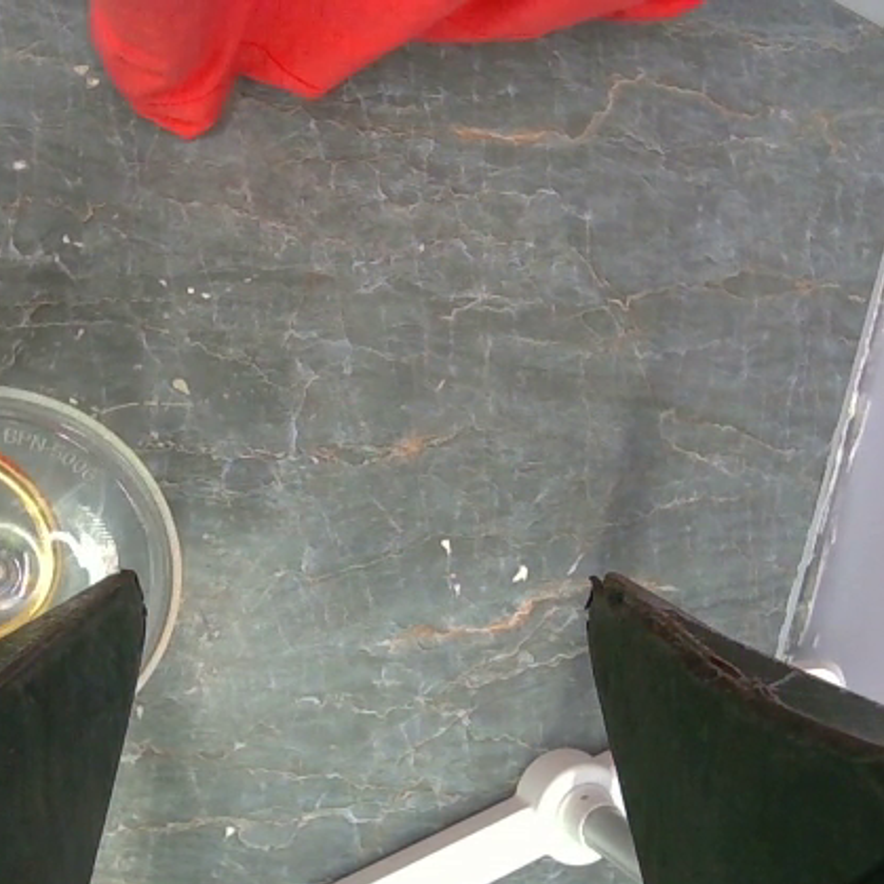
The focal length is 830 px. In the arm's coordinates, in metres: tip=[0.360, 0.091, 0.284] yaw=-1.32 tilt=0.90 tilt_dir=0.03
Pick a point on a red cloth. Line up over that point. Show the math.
Red cloth: pixel (174, 53)
Spot straight below the gripper: (219, 534)
Error right in the image ≈ -0.026 m
Error up in the image ≈ 0.192 m
Image right, in the arm's axes = (cos(yaw), sin(yaw)) = (cos(-1.32), sin(-1.32)) = (0.248, -0.969)
Image up, in the arm's axes = (-sin(yaw), cos(yaw)) = (0.969, 0.248)
Move = error right × image right + error up × image up = -0.026 × (0.248, -0.969) + 0.192 × (0.969, 0.248) = (0.180, 0.073) m
Target = tip + move = (0.360, 0.091) + (0.180, 0.073) = (0.540, 0.164) m
Distance to move = √(0.180² + 0.073²) = 0.194 m
Lined up already (within 0.02 m)? 0.194 ≥ 0.02, so no
